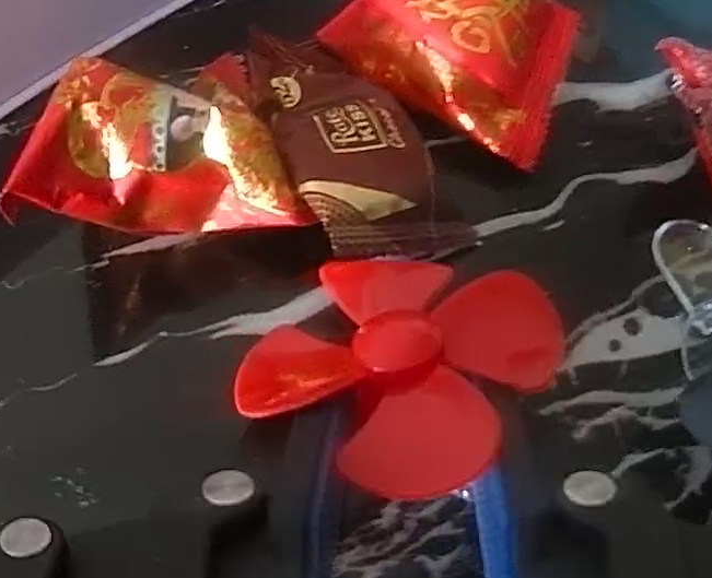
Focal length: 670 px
[INFO] closer one (point <307, 402>, point <648, 195>): point <307, 402>
[INFO] point <223, 366> depth value: 5.4 inches
[INFO] shallower of point <86, 250> and point <327, 476>: point <327, 476>
[INFO] point <648, 195> → point <438, 65> length: 2.6 inches
[INFO] depth order point <586, 526> vs point <438, 65> - farther: point <438, 65>
